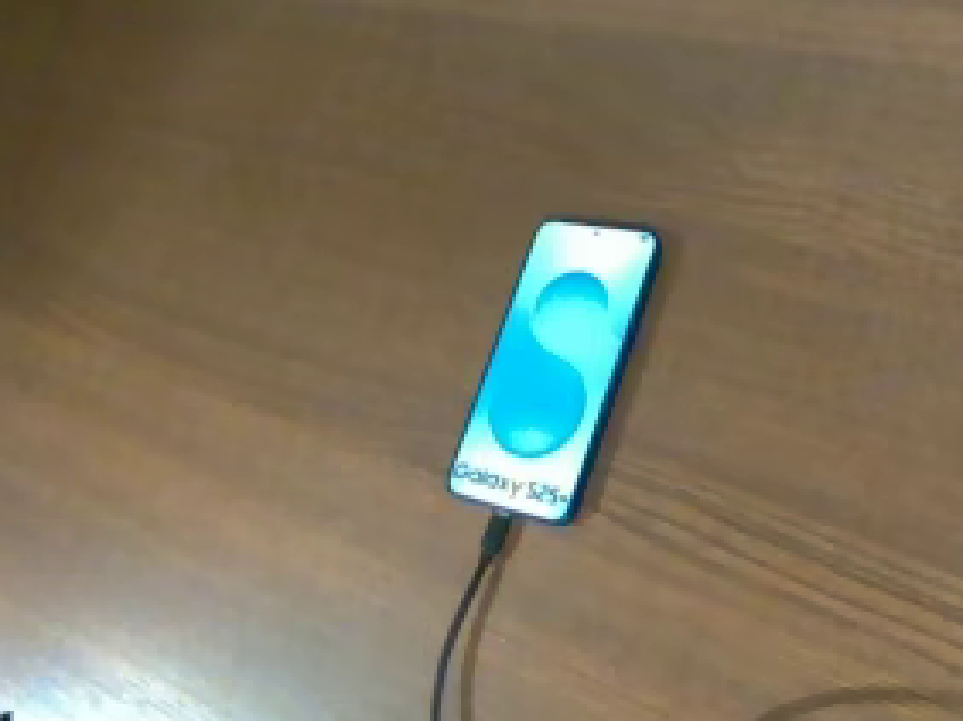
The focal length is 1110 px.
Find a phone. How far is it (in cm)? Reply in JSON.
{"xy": [527, 452], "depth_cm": 56.1}
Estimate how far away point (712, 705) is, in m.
0.487
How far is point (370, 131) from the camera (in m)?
0.702
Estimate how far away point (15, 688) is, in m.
0.659
